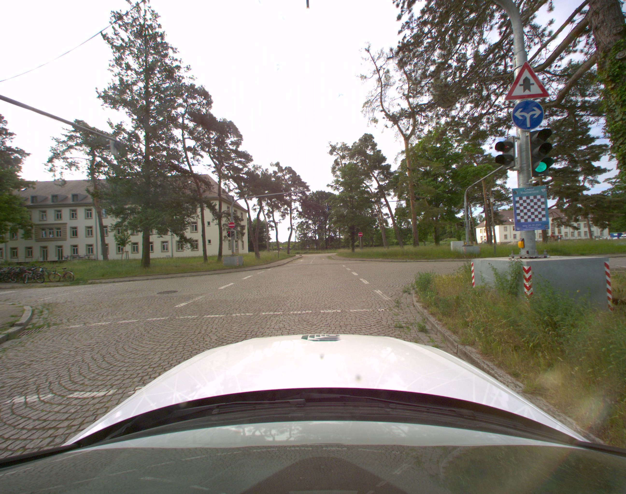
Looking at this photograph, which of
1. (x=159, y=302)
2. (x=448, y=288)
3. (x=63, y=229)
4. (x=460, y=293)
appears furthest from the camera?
(x=63, y=229)

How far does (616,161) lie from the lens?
18.0 feet

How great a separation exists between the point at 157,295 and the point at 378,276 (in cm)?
957

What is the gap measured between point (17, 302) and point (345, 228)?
1277 inches

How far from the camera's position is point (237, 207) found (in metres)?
54.4

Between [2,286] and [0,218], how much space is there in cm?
813

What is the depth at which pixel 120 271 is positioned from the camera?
691 inches

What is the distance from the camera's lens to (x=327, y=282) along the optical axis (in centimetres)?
1026

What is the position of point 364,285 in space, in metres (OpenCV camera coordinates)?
(1.86, 1.53, 9.18)

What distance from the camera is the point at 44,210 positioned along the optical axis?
45807 mm

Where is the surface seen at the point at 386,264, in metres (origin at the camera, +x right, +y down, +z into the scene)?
(5.83, 1.53, 19.84)

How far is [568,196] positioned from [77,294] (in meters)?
44.4

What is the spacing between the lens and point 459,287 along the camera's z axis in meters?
5.28

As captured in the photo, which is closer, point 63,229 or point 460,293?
point 460,293

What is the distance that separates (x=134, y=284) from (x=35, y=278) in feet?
30.0

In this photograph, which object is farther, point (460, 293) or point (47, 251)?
point (47, 251)

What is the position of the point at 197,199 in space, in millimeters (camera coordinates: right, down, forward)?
(-11544, -4399, 22487)

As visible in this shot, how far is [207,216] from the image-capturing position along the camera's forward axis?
45175mm

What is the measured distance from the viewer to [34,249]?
4577cm

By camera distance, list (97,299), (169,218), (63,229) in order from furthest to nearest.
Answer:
(63,229), (169,218), (97,299)

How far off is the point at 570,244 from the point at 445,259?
393 inches

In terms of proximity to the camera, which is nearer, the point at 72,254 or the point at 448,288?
the point at 448,288

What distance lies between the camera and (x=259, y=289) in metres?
9.15
